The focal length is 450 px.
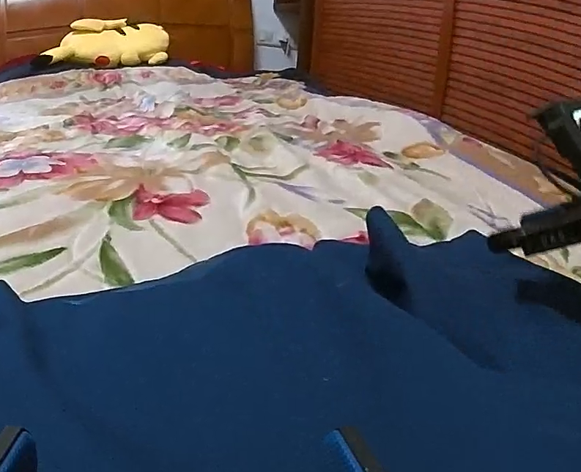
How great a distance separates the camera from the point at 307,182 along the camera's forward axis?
552 mm

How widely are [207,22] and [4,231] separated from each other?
1495mm

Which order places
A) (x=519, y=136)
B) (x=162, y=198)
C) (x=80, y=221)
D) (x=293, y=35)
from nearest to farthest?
(x=80, y=221) → (x=162, y=198) → (x=519, y=136) → (x=293, y=35)

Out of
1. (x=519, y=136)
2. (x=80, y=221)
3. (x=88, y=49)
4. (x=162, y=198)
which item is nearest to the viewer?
(x=80, y=221)

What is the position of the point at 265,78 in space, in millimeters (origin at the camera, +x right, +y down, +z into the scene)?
(-63, -550, 1523)

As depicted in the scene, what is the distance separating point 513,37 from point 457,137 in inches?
13.05

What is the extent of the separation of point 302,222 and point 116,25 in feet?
4.176

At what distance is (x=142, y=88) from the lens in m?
1.145

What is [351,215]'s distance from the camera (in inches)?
18.96

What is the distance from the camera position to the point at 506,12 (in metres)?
0.865

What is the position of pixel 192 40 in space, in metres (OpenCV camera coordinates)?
(-0.323, -0.746, 1.571)

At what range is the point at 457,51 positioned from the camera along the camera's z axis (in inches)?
40.01

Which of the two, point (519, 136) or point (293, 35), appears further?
point (293, 35)

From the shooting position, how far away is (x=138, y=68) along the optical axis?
52.01 inches

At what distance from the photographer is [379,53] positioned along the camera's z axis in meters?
1.255

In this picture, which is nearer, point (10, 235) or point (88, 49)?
point (10, 235)

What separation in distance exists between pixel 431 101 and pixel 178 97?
641 mm

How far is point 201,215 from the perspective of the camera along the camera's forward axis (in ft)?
1.383

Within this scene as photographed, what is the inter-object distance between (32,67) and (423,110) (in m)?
1.126

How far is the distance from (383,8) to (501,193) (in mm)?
803

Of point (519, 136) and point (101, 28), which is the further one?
point (101, 28)

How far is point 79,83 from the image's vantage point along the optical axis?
1151 mm

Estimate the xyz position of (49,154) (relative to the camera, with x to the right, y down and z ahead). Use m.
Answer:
(-0.323, -0.125, 0.558)
